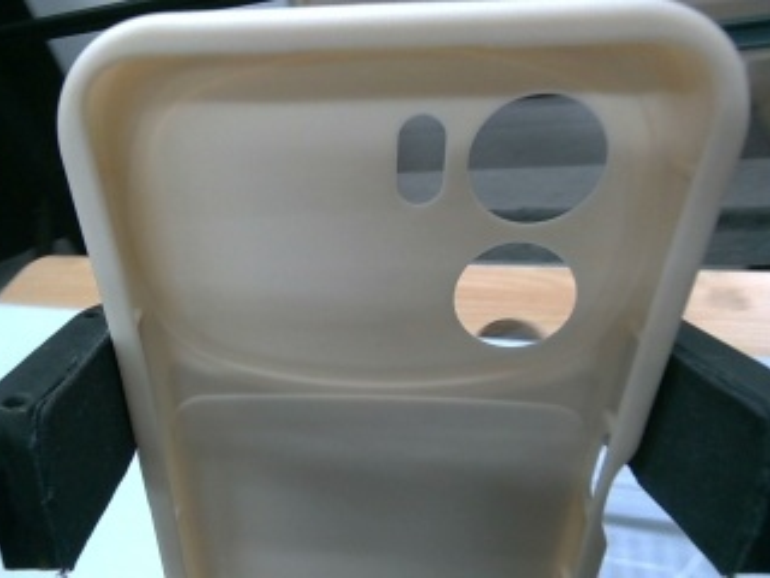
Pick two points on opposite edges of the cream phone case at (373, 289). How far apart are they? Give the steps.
Real size: about 7.6 cm
Endpoints: (99, 289), (689, 289)
Size in the image = 689 - 99 = 590 px
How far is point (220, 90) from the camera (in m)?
0.061
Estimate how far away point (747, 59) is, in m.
1.090
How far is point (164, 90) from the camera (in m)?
0.060
